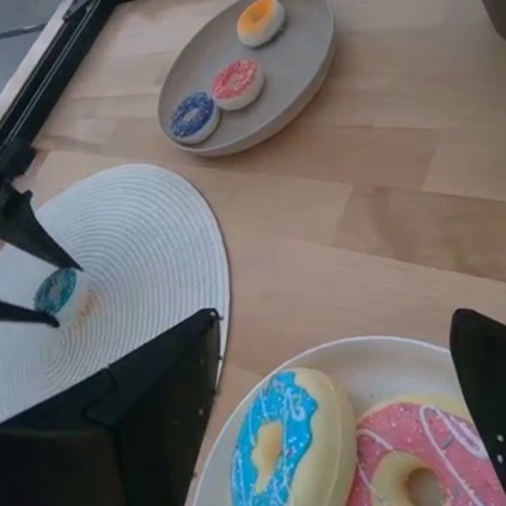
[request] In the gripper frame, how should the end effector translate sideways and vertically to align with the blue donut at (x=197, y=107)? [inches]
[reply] Left by 4.3 inches; up by 1.4 inches.
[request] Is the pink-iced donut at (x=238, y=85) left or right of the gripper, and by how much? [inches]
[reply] Left by 2.7 inches.
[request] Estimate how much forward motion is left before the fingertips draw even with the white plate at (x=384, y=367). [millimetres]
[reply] Roughly 106 millimetres.
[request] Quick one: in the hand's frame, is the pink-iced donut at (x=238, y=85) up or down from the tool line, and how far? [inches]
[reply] Up by 2.1 inches.
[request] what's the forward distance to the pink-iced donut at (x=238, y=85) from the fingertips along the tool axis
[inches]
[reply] Roughly 12.7 inches.
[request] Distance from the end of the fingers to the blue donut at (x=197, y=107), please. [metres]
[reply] Roughly 0.355 metres.
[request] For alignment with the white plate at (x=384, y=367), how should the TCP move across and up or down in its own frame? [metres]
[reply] Right by 0.031 metres; down by 0.084 metres.
